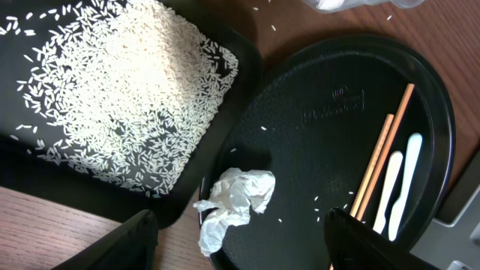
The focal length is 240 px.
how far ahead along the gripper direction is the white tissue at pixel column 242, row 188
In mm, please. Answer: 121 mm
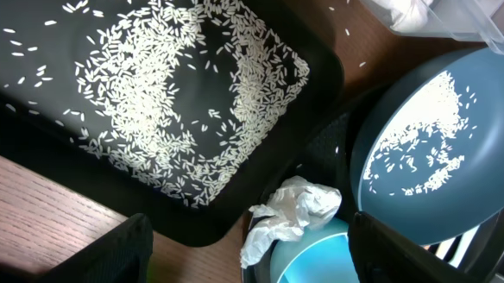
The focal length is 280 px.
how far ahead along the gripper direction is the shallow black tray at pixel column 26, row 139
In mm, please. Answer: 100 mm
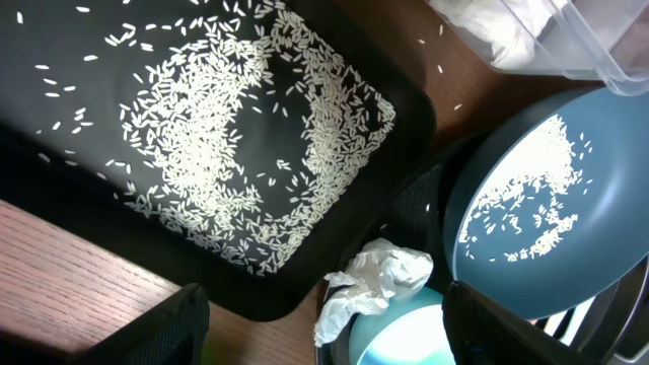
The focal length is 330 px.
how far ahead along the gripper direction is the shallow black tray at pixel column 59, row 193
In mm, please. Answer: 100 mm
